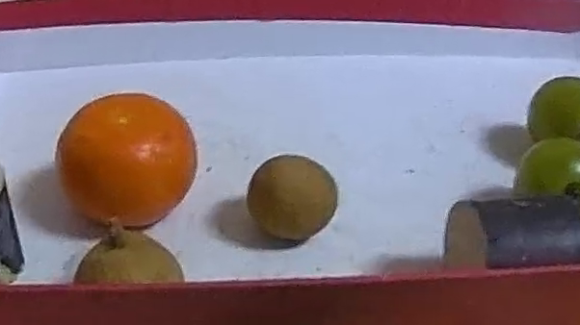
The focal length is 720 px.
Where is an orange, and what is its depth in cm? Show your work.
Position in the image: (128, 150)
Edges: (56, 160), (197, 160)
Size in pixels = 197 − 56 = 141 px
True size ≈ 4.2 cm
Distance from the camera = focal length × true size ÷ size in pixels = 720 × 4.2 ÷ 141 = 21.4 cm
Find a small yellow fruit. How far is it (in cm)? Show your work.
Position in the image: (295, 198)
Edges: (256, 223), (327, 170)
Size in pixels = √((327 − 256)² + (223 − 170)²) = 89 px
True size ≈ 2.6 cm
Distance from the camera = focal length × true size ÷ size in pixels = 720 × 2.6 ÷ 89 = 21.0 cm
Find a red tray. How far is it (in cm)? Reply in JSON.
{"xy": [407, 89], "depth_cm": 29.5}
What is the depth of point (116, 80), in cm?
30.4
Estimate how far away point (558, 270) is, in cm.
16.0
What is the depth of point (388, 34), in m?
0.316
